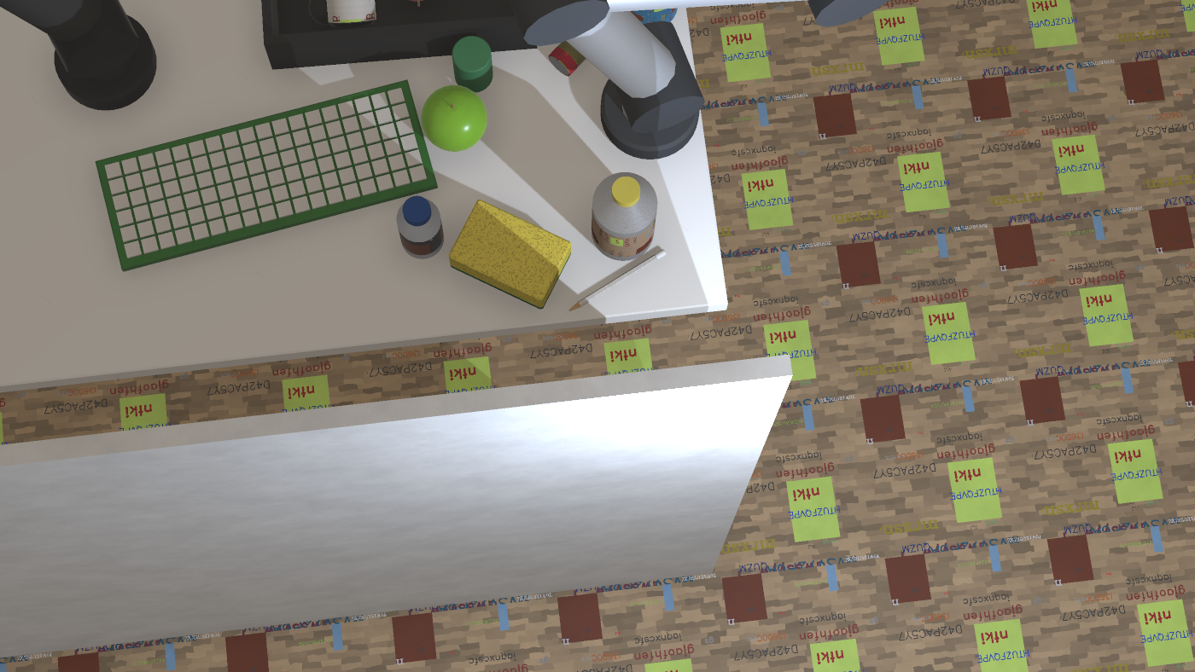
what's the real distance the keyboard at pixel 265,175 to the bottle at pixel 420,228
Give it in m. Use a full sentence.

Measured point to point, the keyboard at pixel 265,175 and the bottle at pixel 420,228 are 0.21 metres apart.

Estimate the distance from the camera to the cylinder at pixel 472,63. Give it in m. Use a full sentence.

In this image, the depth of the cylinder at pixel 472,63 is roughly 2.50 metres.

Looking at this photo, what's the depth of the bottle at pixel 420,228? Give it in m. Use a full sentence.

In camera coordinates, the bottle at pixel 420,228 has a depth of 2.43 metres.

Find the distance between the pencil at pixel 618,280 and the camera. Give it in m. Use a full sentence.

The pencil at pixel 618,280 is at a depth of 2.50 metres.

